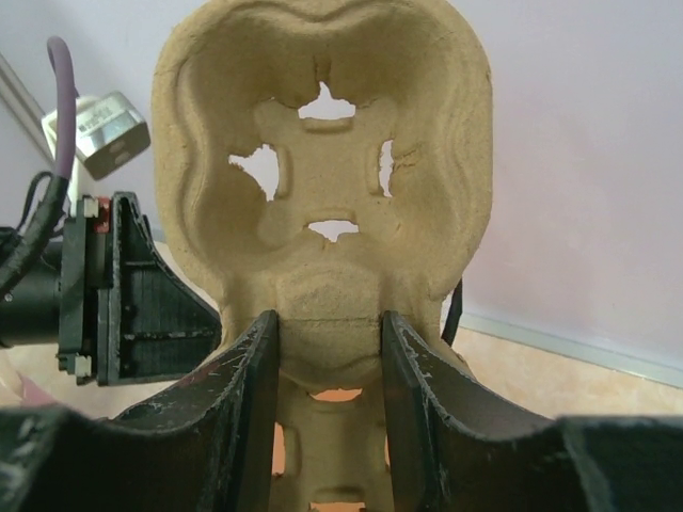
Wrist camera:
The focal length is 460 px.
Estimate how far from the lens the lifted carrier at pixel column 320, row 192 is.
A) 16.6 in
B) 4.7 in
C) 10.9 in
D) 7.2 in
D)

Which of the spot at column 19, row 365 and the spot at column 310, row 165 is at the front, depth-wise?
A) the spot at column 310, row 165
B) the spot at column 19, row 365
A)

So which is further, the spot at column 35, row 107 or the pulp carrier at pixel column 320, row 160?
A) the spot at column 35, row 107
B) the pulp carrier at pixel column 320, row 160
A)

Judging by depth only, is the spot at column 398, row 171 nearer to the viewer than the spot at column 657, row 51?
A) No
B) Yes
B)

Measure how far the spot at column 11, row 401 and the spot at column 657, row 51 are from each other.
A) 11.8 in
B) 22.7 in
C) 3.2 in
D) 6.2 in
B)

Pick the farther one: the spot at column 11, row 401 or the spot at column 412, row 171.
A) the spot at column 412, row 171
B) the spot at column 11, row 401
B)

